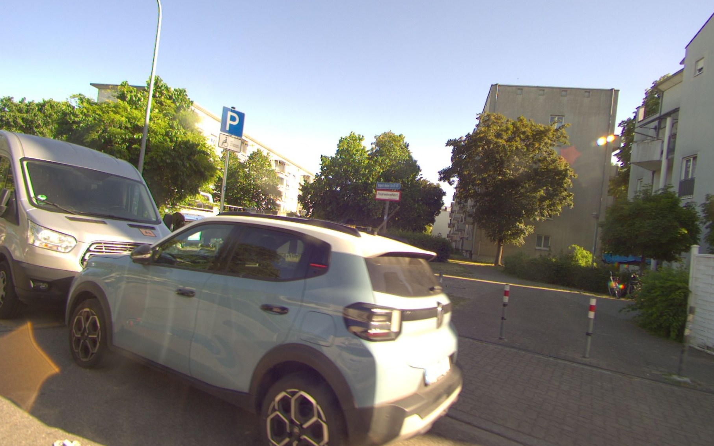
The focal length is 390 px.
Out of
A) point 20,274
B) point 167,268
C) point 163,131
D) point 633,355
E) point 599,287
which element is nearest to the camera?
point 167,268

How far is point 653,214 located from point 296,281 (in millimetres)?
19280

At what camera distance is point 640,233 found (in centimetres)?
1736

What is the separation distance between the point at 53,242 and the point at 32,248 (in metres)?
0.27

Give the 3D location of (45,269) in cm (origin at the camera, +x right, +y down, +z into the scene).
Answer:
(-359, 51, 451)

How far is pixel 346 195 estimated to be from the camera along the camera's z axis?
32.2 m

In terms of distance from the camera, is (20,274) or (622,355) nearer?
(20,274)

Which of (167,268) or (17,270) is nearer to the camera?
(167,268)

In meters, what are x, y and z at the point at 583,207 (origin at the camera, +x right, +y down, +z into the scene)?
(21.11, -1.43, 36.09)

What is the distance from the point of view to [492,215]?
3158 centimetres

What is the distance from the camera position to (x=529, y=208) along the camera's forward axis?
31.7 metres

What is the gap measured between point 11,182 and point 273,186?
38818 mm

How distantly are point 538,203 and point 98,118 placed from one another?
29.5 meters

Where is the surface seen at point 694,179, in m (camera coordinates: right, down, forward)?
(18.20, -2.26, 20.94)

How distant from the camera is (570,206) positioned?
3224 cm

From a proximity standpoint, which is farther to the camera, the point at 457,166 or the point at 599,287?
the point at 457,166

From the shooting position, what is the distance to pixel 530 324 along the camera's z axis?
8.54m

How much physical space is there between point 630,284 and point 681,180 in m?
9.19

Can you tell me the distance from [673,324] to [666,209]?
1192 centimetres

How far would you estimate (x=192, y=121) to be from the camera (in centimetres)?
1543

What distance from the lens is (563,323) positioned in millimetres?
9013

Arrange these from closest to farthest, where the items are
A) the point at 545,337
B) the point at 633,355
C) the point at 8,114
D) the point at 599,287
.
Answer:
1. the point at 633,355
2. the point at 545,337
3. the point at 599,287
4. the point at 8,114

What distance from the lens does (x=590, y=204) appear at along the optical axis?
36.0 metres
